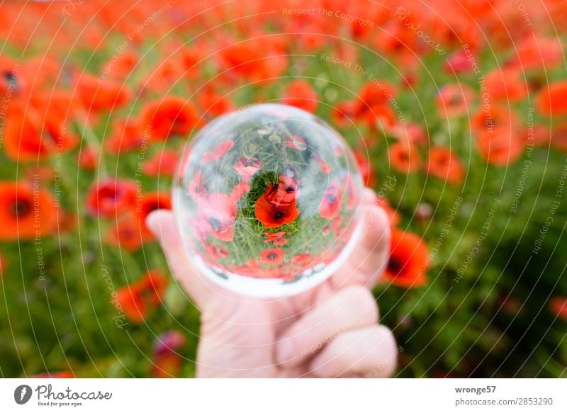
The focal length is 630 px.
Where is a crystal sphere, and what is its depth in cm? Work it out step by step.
Pixel: (268, 200)
Opposite edges: (254, 105), (282, 295)
Apparent size = sqrt((282 - 254)**2 + (295 - 105)**2) = 192 px
Real size ~ 8.0 cm
Depth = focal length * real size / apparent size = 630 * 8.0 / 192 = 26.2 cm
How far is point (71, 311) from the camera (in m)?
0.327
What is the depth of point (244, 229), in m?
0.260
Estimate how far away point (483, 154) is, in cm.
34.0
